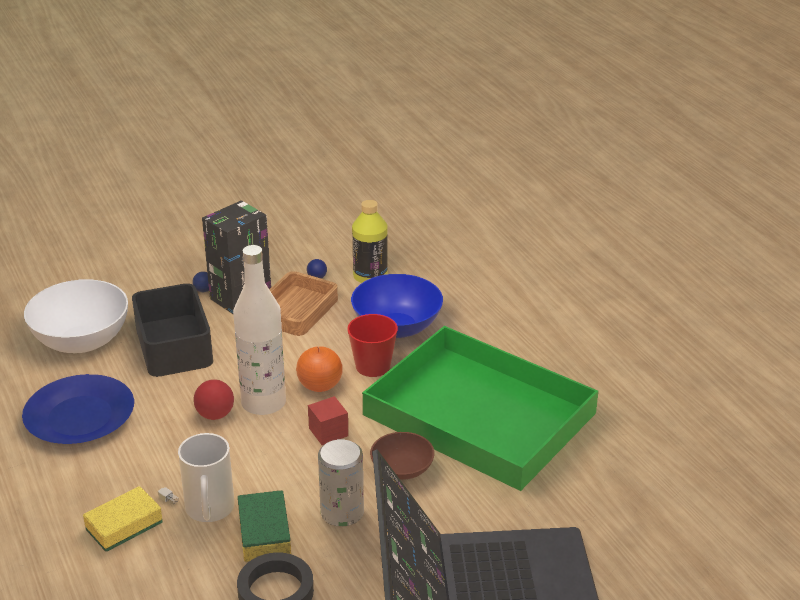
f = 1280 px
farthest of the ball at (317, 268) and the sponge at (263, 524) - the ball
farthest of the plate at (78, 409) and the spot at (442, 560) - the plate at (78, 409)
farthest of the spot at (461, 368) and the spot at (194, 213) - the spot at (194, 213)
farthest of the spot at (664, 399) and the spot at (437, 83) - the spot at (437, 83)
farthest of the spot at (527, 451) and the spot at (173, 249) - the spot at (173, 249)
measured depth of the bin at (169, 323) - 2.36 meters
